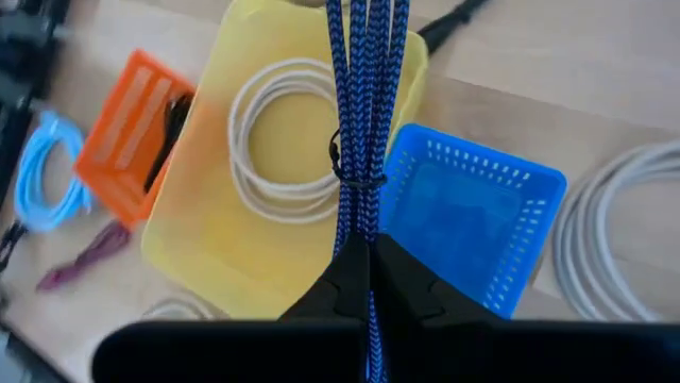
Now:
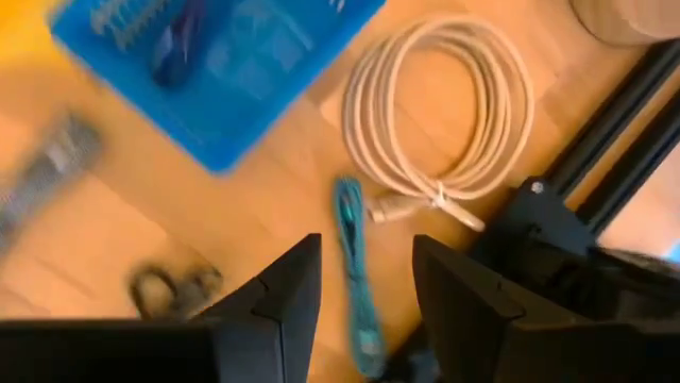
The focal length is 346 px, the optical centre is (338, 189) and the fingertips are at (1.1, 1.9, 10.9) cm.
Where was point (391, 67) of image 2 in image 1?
[595, 216]
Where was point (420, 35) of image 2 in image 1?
[623, 176]
